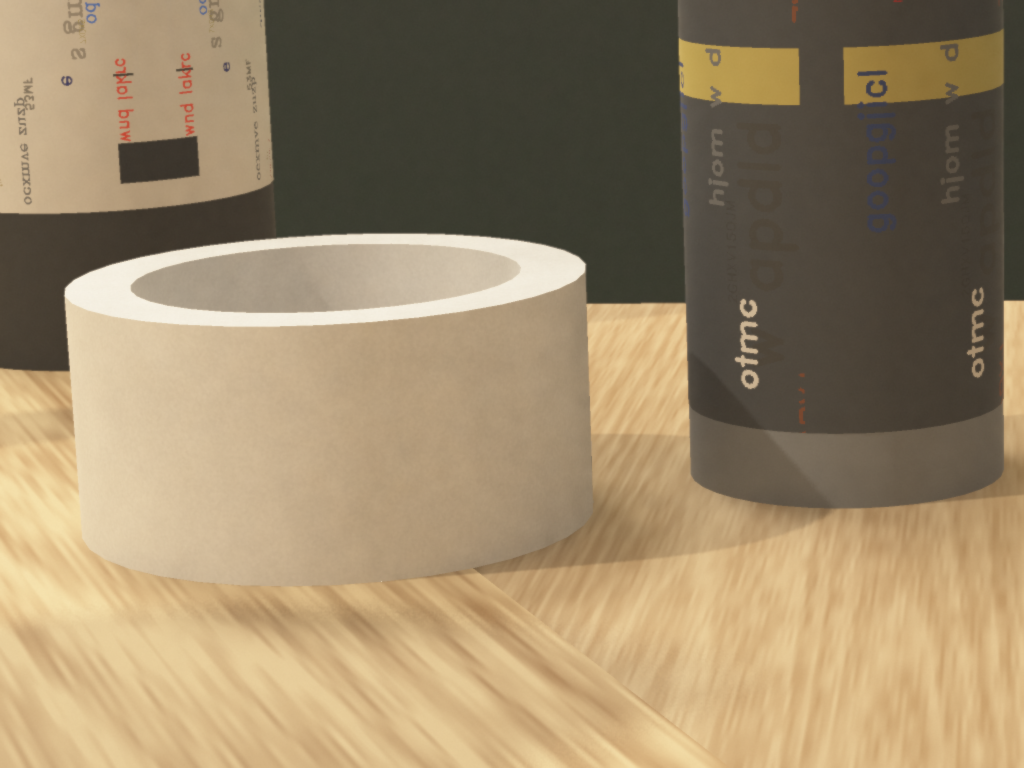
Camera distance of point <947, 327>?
Its depth is about 55.7 centimeters.
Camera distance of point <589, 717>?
Its depth is about 44.2 centimeters.
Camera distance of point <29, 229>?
Its depth is about 71.2 centimeters.
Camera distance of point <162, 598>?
Its depth is about 51.5 centimeters.
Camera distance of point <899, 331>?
Its depth is about 55.3 centimeters.
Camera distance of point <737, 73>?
Its depth is about 55.0 centimeters.
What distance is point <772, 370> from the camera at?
Close to 55.8 centimeters.
